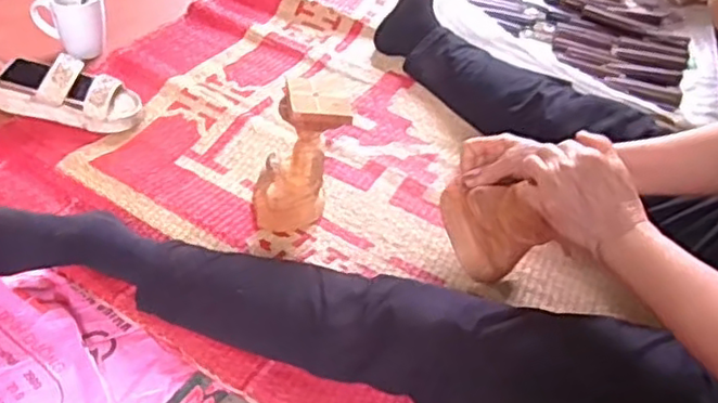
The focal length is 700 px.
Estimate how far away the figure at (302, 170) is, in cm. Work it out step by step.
Endpoints: (326, 78), (279, 237)
Real span: about 20.4 cm
Span in the image = sqrt((326 - 279)^2 + (237 - 78)^2) = 166 px
Distance = focal length * real span / span in the image = 700 * 20.4 / 166 = 86.0 cm
